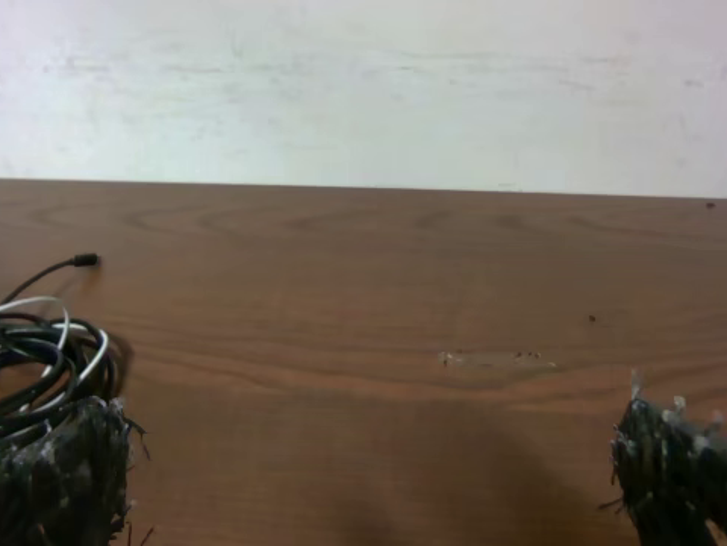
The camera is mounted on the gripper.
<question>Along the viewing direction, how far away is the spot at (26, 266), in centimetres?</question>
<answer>The spot at (26, 266) sits 46.1 centimeters from the camera.</answer>
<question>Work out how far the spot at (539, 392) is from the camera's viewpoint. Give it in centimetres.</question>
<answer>The spot at (539, 392) appears at a camera distance of 32.4 centimeters.</answer>
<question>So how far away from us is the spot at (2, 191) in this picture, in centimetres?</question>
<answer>The distance between the lens and the spot at (2, 191) is 61.2 centimeters.</answer>
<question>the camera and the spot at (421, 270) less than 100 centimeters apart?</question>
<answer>Yes</answer>
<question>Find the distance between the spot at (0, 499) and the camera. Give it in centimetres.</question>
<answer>The distance from the camera to the spot at (0, 499) is 6.6 centimeters.</answer>
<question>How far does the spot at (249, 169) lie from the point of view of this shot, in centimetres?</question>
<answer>Measured from the camera, the spot at (249, 169) is 60.3 centimeters away.</answer>
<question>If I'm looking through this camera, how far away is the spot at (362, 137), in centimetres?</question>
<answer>Seen from the camera, the spot at (362, 137) lies at a depth of 56.7 centimeters.</answer>
